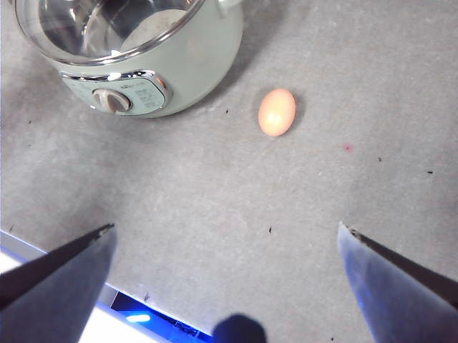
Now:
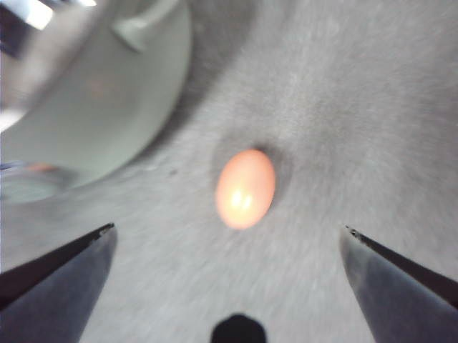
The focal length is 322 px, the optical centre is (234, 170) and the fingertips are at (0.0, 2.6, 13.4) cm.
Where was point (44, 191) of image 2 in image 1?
[158, 100]
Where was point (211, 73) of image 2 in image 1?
[252, 51]
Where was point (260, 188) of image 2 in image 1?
[286, 111]
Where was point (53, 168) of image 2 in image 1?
[164, 84]
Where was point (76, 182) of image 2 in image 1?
[170, 103]
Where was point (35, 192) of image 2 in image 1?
[153, 100]
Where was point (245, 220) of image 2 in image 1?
[275, 130]
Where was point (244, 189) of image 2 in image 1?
[276, 111]
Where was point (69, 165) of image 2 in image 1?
[171, 83]
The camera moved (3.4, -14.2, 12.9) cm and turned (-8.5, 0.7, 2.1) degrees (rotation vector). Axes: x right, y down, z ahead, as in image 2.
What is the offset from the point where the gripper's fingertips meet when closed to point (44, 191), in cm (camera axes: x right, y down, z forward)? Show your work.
In image 1: (158, 100)
Lens distortion: small
Corrected for the turn = (158, 100) rotated by (8.5, -0.7, -2.1) degrees = (147, 51)
Parallax in y = 51 - 191 = -140 px
Pixels from centre = 51 - 170 = -119 px
Depth = (focal length × move down - pixels from centre × move ahead) / parallax = (322 × (-14.2) - (-119) × 12.9) / (-140) = (-4572.4 - (-1535.1)) / (-140) = -3037.3 / (-140) = 21.7 cm
Right of the camera = (x - centre x) × depth / focal length = (44 - 234) × 21.7 / 322 = -12.8 cm
Down from the camera = (y - centre y) × depth / focal length = (191 - 170) × 21.7 / 322 = 1.4 cm
From the fingertips = (right, down, depth) - fingertips = (-12.8, 1.4, 21.7) - (0.0, 2.6, 13.4) = (-12.8, -1.2, 8.3) cm
Would the fingertips close on that exact spot? no
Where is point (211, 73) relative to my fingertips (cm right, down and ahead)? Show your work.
In image 1: (252, 51)
Lens distortion: small
Corrected for the turn = (252, 51) rotated by (8.5, -0.7, -2.1) degrees = (244, -7)
Parallax in y = -7 - 73 = -80 px
Pixels from centre = -7 - 170 = -177 px
Depth = (focal length × move down - pixels from centre × move ahead) / parallax = (322 × (-14.2) - (-177) × 12.9) / (-80) = (-4572.4 - (-2283.3)) / (-80) = -2289.1 / (-80) = 28.6 cm
Right of the camera = (x - centre x) × depth / focal length = (211 - 234) × 28.6 / 322 = -2.0 cm
Down from the camera = (y - centre y) × depth / focal length = (73 - 170) × 28.6 / 322 = -8.6 cm
From the fingertips = (right, down, depth) - fingertips = (-2.0, -8.6, 28.6) - (0.0, 2.6, 13.4) = (-2.0, -11.2, 15.2) cm
Would the fingertips close on that exact spot? no
